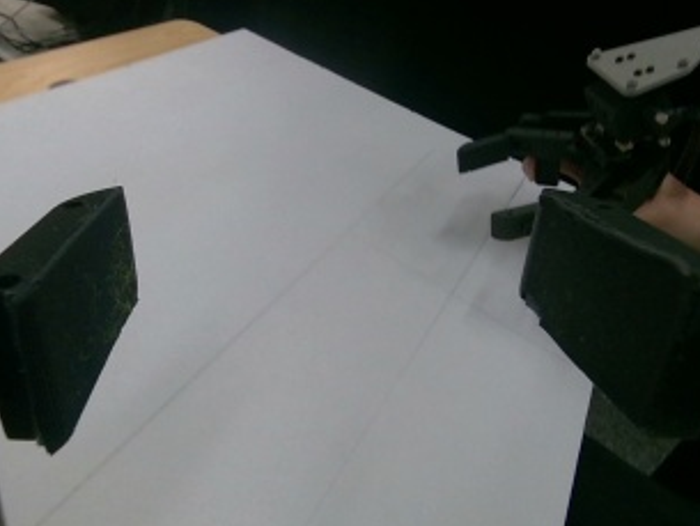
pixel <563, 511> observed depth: 28 cm.
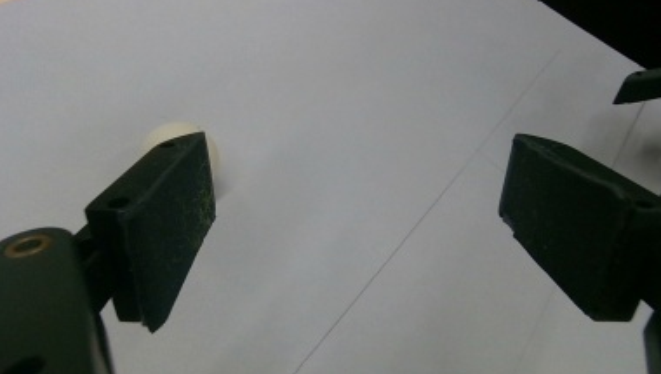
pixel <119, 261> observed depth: 7 cm.
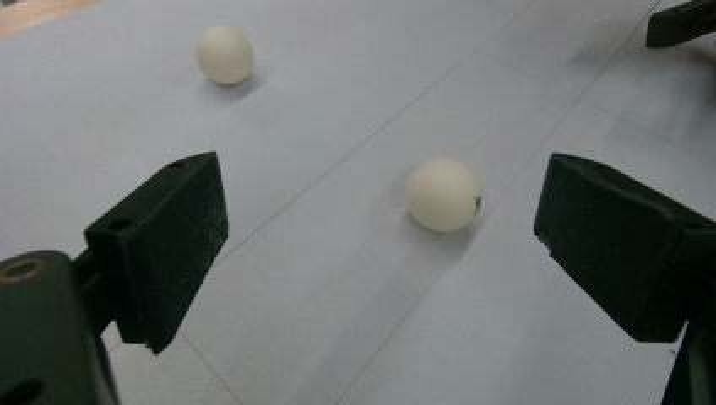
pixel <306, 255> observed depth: 20 cm.
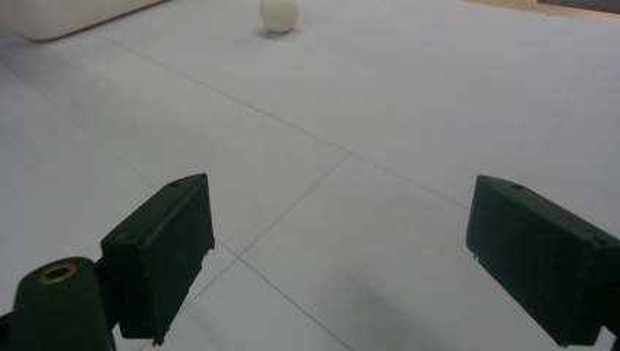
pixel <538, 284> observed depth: 6 cm.
